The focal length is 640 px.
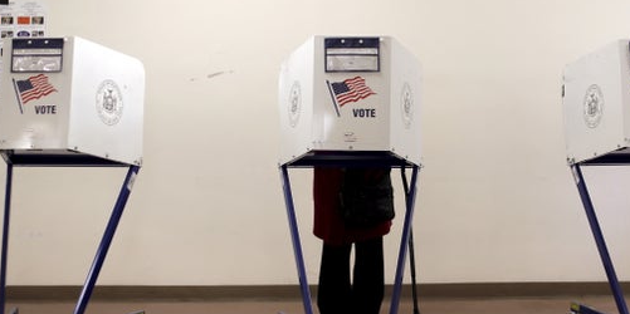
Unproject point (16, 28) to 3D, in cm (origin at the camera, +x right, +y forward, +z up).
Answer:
(-160, 351, 69)

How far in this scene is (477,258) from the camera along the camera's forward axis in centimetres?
344

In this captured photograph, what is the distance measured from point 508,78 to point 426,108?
484 millimetres

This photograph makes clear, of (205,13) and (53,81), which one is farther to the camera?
(205,13)

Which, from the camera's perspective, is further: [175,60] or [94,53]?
[175,60]

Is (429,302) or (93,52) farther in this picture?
(429,302)

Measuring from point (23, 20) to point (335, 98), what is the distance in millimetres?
2246

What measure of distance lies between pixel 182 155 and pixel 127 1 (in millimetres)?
889

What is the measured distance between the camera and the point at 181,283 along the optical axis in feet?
11.3

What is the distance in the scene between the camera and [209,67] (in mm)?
3503

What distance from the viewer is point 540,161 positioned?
3458 mm

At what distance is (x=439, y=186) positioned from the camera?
11.4 ft

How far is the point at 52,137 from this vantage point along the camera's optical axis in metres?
2.22

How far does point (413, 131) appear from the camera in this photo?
227cm

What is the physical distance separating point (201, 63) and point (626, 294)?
2644 mm

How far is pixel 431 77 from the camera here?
3490 mm

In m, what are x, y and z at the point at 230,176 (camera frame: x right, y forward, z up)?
(-0.46, 3.48, -0.11)

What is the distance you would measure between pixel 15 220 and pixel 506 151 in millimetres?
2674

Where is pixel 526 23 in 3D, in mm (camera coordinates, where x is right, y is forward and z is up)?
(1175, 3491, 745)

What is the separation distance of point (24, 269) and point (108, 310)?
60 centimetres

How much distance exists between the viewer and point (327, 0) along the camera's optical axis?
349cm
